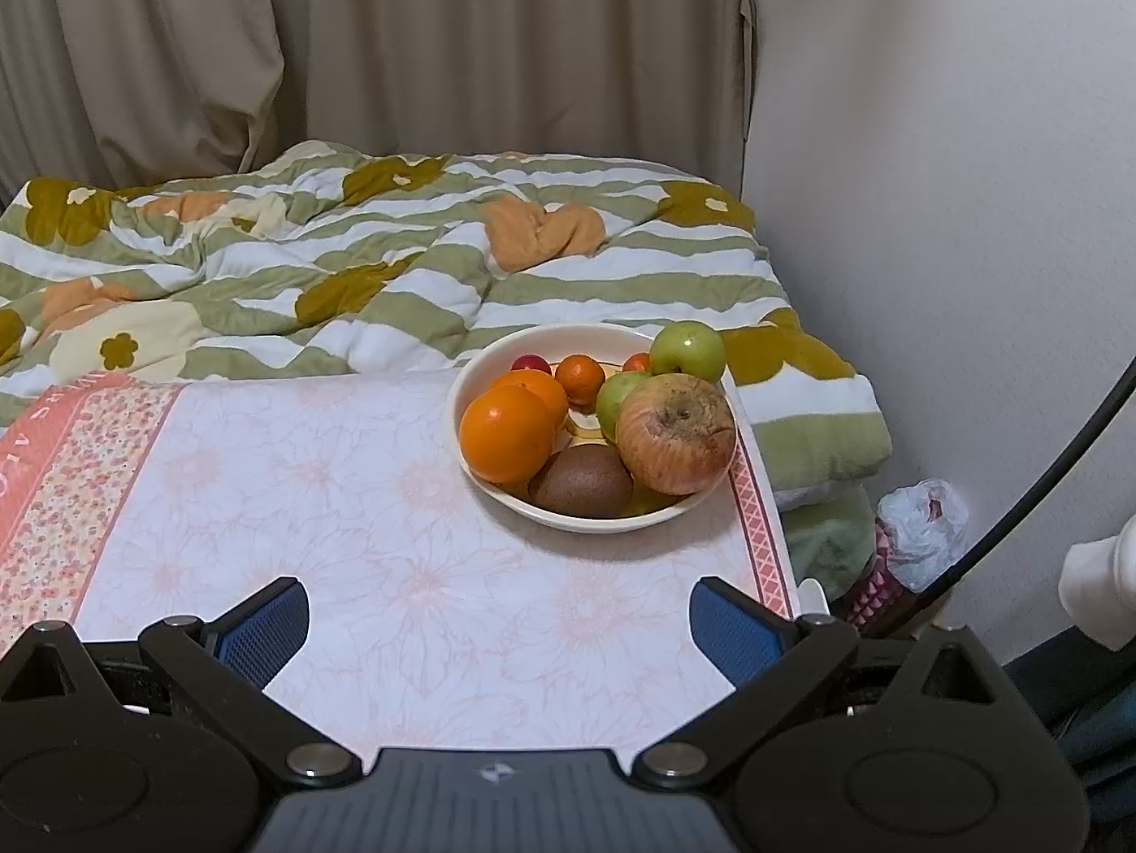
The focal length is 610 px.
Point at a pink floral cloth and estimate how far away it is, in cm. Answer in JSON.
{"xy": [324, 526], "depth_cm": 39.0}
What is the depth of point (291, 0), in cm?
108.4
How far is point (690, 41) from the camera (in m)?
1.175
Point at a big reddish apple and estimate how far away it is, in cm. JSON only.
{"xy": [678, 434], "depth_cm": 32.7}
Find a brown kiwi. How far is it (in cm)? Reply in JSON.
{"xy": [582, 481], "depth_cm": 35.6}
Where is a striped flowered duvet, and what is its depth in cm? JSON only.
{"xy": [324, 282], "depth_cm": 90.2}
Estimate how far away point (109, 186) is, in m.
1.317
